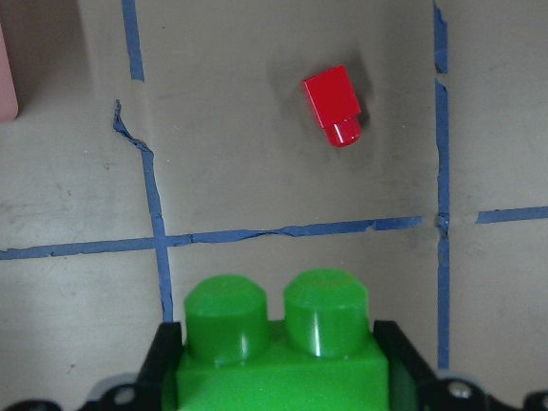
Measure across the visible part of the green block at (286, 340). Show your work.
Physical size ≈ 5.8 cm
Endpoints: (186, 340), (374, 340)
Apparent size = 374 − 186 = 188 px
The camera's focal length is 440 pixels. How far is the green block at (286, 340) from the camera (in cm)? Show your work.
Depth = focal length × physical size / apparent size = 440 × 5.8 / 188 = 13.6 cm
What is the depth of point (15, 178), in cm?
37.0
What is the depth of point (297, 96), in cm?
35.4
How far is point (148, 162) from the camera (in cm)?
36.6
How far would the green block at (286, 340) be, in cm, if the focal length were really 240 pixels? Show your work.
Depth = focal length × physical size / apparent size = 240 × 5.8 / 188 = 7.4 cm
